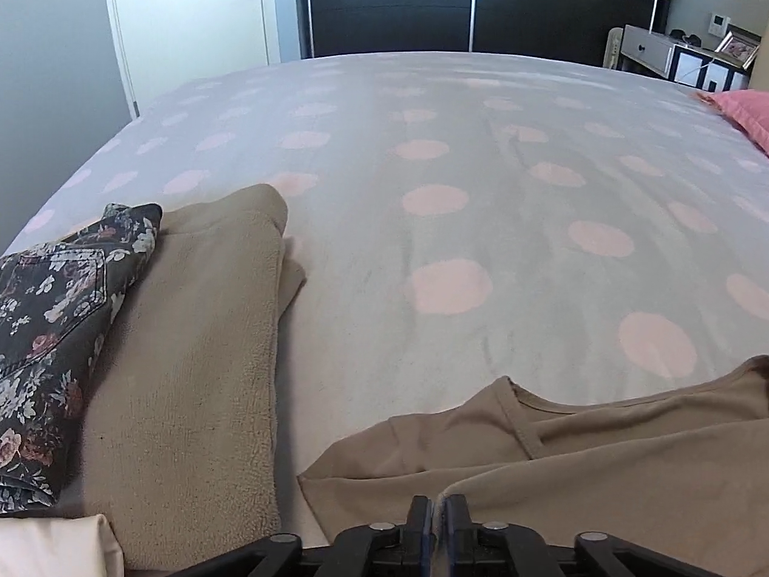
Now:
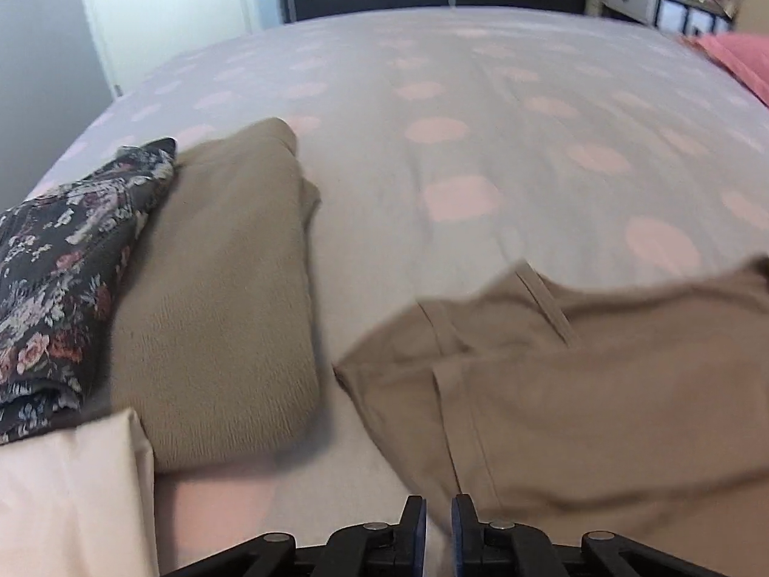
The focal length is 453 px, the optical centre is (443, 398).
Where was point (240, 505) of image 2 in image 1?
out of view
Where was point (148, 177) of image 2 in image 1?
[127, 251]
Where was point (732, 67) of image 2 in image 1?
[745, 126]
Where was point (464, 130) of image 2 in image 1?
[462, 202]
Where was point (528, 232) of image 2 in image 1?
[515, 330]
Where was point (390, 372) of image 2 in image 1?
[355, 493]
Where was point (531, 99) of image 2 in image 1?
[536, 165]
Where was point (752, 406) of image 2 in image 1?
[731, 531]
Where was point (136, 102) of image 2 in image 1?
[143, 132]
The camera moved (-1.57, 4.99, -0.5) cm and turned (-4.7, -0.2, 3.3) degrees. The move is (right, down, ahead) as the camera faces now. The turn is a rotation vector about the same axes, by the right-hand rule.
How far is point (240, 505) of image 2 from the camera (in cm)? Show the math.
Same point in image 1: out of view, so can't triangulate
Estimated depth: about 22.2 cm
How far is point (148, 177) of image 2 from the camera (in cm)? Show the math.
Same point in image 1: (127, 251)
Lens distortion: too large to triangulate
Estimated depth: about 25.4 cm
